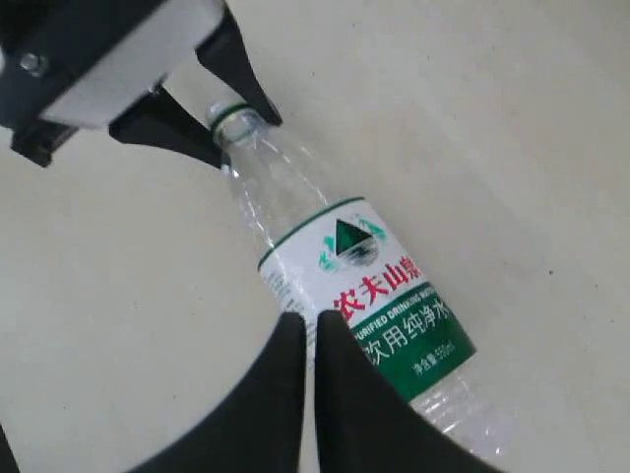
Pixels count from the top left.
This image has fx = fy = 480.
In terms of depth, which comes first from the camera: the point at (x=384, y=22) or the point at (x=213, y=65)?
point at (x=213, y=65)
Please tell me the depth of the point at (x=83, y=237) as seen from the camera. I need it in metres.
0.333
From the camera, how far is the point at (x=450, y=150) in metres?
0.273
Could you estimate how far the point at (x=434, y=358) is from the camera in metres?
0.206
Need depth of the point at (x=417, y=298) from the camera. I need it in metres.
0.214
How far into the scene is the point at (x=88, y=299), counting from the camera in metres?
0.324
